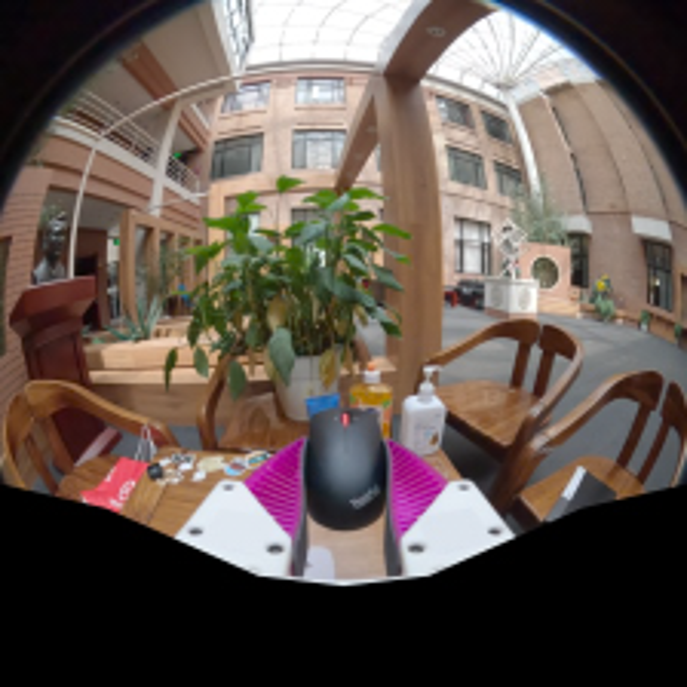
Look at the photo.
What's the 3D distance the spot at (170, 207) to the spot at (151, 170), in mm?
Approx. 1259mm

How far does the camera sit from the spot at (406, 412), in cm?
Approx. 52.6cm

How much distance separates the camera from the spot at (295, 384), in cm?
Approx. 92.1cm

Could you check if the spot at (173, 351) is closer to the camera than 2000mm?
Yes

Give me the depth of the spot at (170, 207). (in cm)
Approx. 502.4cm

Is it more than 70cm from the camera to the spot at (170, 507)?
No

